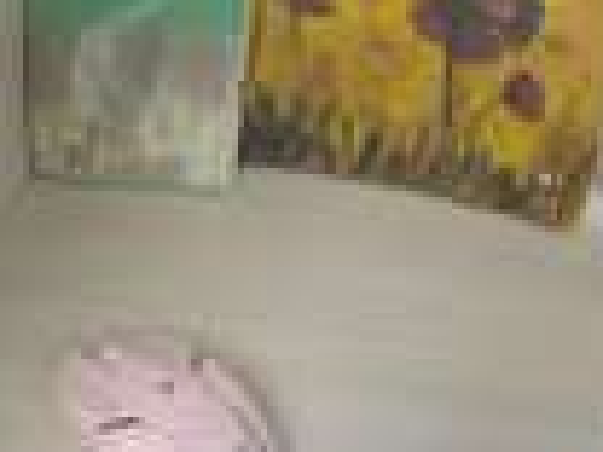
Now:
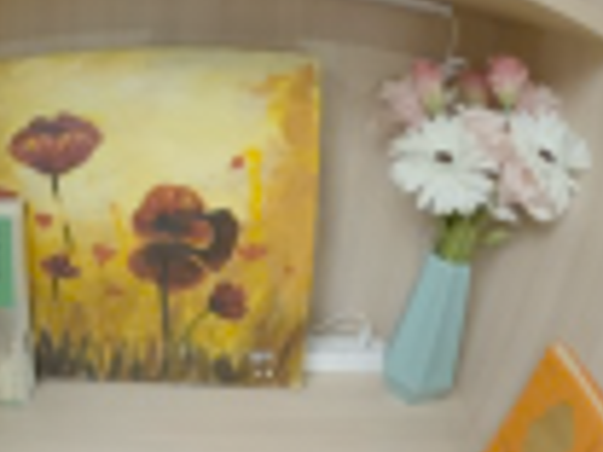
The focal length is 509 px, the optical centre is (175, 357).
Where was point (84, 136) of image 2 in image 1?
out of view
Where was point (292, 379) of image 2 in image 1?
[571, 218]
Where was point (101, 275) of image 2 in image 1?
[367, 20]
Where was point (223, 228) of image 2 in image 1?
[526, 4]
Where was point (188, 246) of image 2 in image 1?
[487, 11]
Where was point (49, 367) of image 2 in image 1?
[262, 147]
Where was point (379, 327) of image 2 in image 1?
out of view
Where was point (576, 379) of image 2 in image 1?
out of view
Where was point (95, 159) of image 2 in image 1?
out of view
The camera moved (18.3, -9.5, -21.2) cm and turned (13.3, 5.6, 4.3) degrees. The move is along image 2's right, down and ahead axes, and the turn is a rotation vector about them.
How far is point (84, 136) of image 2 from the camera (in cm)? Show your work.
In image 1: out of view, so can't triangulate
Depth by eye: about 51.2 cm
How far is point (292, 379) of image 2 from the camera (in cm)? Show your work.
In image 1: (571, 218)
Lens distortion: too large to triangulate
Depth by eye: about 61.8 cm
